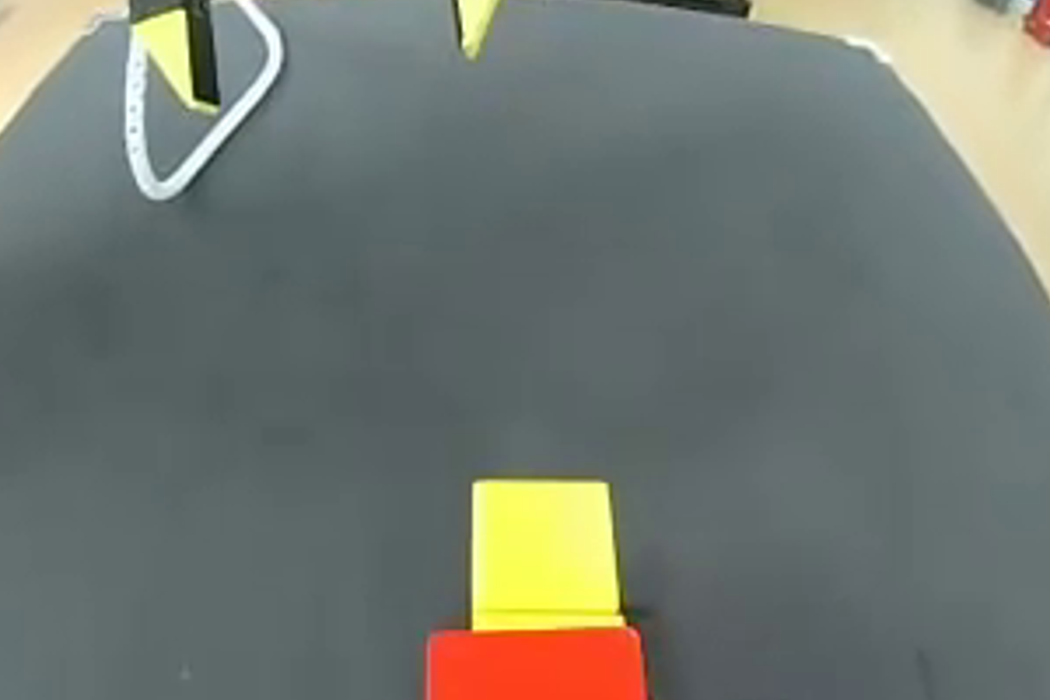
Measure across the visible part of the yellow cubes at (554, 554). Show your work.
Physical span ≈ 3.1 cm
Endpoints: (470, 554), (617, 554)
Apparent span = 617 − 470 = 147 px
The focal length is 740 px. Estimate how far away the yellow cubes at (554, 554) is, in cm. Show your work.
Distance from the camera = focal length × physical span / apparent span = 740 × 3.1 / 147 = 15.6 cm
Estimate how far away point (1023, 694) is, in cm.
23.9
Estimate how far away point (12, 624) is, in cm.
20.6
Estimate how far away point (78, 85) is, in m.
0.39
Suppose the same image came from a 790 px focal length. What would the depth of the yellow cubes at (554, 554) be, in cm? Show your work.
Distance from the camera = focal length × physical span / apparent span = 790 × 3.1 / 147 = 16.7 cm
